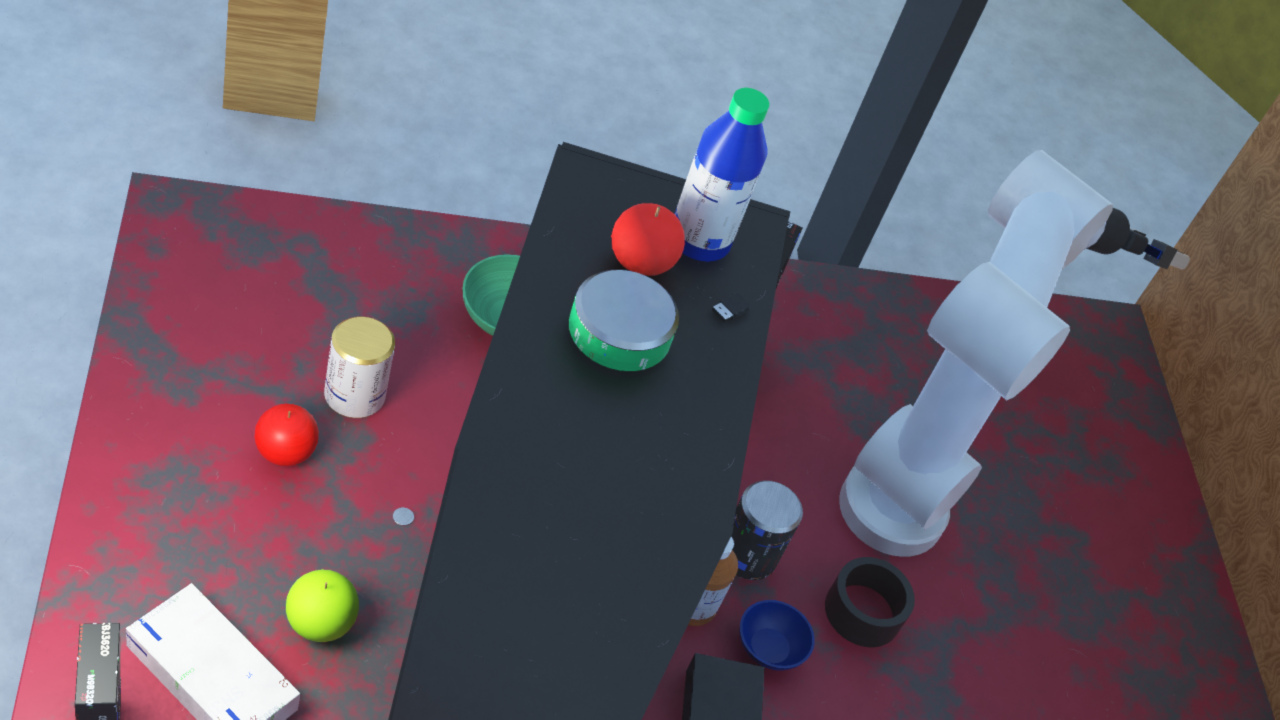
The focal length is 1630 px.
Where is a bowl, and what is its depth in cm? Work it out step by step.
Pixel: (776, 635)
Edges: (749, 608), (803, 662)
Apparent size = sqrt((803 - 749)^2 + (662 - 608)^2) = 76 px
Physical size ≈ 8.8 cm
Depth = focal length * physical size / apparent size = 1630 * 8.8 / 76 = 188.7 cm
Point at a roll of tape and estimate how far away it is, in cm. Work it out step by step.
Pixel: (879, 582)
Edges: (845, 637), (893, 565)
Apparent size = sqrt((893 - 845)^2 + (637 - 565)^2) = 87 px
Physical size ≈ 10.8 cm
Depth = focal length * physical size / apparent size = 1630 * 10.8 / 87 = 202.3 cm
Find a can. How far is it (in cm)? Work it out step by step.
Pixel: (764, 527)
Edges: (738, 575), (782, 485)
Apparent size = sqrt((782 - 738)^2 + (575 - 485)^2) = 100 px
Physical size ≈ 12.3 cm
Depth = focal length * physical size / apparent size = 1630 * 12.3 / 100 = 200.5 cm
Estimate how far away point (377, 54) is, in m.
3.420
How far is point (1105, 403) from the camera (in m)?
2.298
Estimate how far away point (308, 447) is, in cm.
188.3
